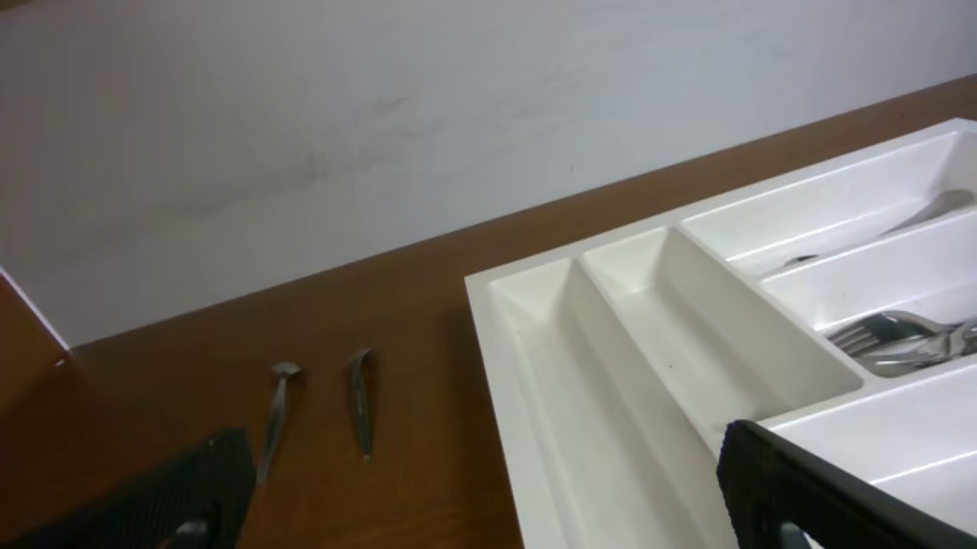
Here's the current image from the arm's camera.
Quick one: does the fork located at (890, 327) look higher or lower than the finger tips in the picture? higher
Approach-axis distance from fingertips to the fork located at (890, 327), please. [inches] 7.2
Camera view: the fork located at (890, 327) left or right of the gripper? right
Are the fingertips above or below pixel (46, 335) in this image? below
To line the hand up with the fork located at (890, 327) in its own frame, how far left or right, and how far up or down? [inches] right 9.5, then down 3.4
